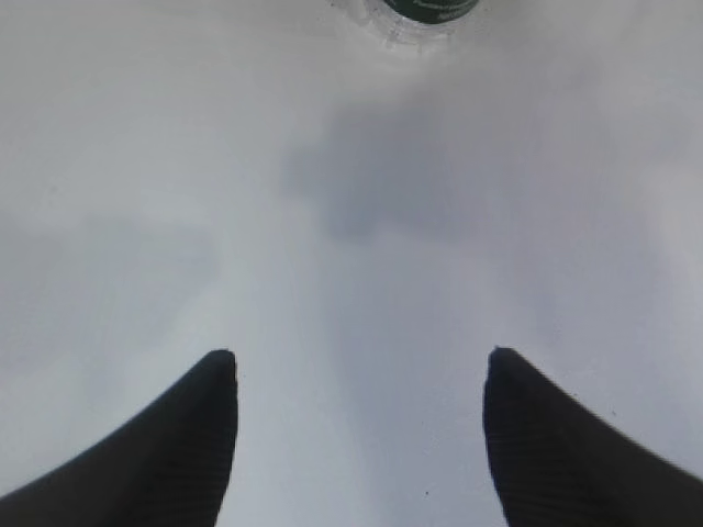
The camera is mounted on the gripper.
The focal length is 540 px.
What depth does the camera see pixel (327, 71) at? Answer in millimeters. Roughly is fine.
238 mm

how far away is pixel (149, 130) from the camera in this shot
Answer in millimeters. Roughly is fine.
226 mm

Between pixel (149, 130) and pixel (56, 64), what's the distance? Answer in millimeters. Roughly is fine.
44 mm

